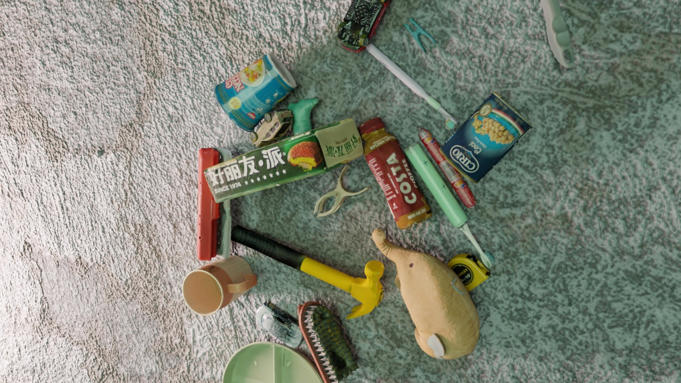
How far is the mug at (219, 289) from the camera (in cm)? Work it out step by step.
Edges: (185, 301), (250, 265)
True span ≈ 13.4 cm
Span in pixels = √((250 − 185)² + (301 − 265)²) = 74 px
Focal length ≈ 490 px
Distance = focal length × true span / span in pixels = 490 × 13.4 / 74 = 88.7 cm
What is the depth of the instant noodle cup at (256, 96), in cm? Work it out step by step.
Edges: (226, 113), (286, 67)
True span ≈ 12.6 cm
Span in pixels = √((286 − 226)² + (113 − 67)²) = 76 px
Distance = focal length × true span / span in pixels = 490 × 12.6 / 76 = 81.2 cm
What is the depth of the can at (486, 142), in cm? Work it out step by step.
Edges: (514, 109), (455, 169)
True span ≈ 11.8 cm
Span in pixels = √((514 − 455)² + (169 − 109)²) = 84 px
Distance = focal length × true span / span in pixels = 490 × 11.8 / 84 = 68.8 cm
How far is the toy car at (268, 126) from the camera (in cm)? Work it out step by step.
Edges: (250, 137), (293, 116)
True span ≈ 8.0 cm
Span in pixels = √((293 − 250)² + (137 − 116)²) = 48 px
Distance = focal length × true span / span in pixels = 490 × 8.0 / 48 = 81.7 cm
